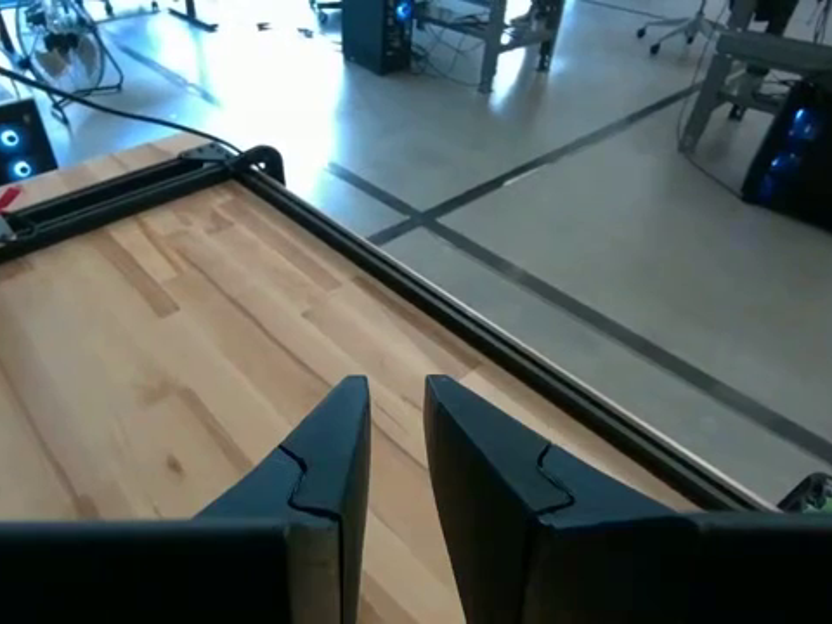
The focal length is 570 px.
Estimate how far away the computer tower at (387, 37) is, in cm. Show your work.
True size ≈ 41.9 cm
Edge pixels: (344, 37), (411, 37)
Size in the image = 411 − 344 = 67 px
Distance from the camera = focal length × true size / size in the image = 570 × 41.9 / 67 = 356.5 cm
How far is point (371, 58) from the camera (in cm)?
344.4
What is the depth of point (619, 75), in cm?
349.4
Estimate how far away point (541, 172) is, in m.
2.546
